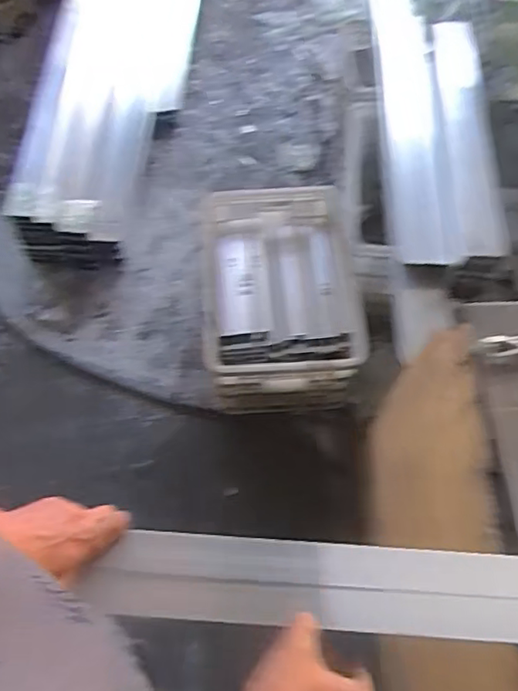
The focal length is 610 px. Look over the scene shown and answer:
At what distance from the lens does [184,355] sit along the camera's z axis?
1.58 metres

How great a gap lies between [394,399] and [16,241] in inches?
44.93

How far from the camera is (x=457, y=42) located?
1.58 meters

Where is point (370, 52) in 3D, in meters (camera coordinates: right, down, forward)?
(0.347, -0.918, 1.891)

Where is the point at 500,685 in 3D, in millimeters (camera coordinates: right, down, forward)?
(392, 553, 1036)

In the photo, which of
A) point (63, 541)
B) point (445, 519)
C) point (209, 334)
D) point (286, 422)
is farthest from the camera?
point (286, 422)

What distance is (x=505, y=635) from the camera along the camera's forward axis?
0.61 meters

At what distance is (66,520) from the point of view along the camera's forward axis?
0.61 m

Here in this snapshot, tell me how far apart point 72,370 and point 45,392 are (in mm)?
84

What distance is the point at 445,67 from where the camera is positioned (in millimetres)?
1651

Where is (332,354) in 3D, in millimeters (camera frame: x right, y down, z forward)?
(166, 20, 1399)

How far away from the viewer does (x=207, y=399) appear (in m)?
1.53

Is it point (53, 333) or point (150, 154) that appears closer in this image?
point (53, 333)

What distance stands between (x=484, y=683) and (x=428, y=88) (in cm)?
146.1

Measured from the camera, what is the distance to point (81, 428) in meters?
1.49

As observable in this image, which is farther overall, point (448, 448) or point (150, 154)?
point (150, 154)

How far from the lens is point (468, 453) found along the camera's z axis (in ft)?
2.53

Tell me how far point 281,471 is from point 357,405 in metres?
0.25

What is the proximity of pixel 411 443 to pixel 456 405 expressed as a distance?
181 mm

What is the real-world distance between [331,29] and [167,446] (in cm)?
150.3

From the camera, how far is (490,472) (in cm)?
72.6

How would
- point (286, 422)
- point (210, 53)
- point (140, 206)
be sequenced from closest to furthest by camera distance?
point (286, 422), point (140, 206), point (210, 53)
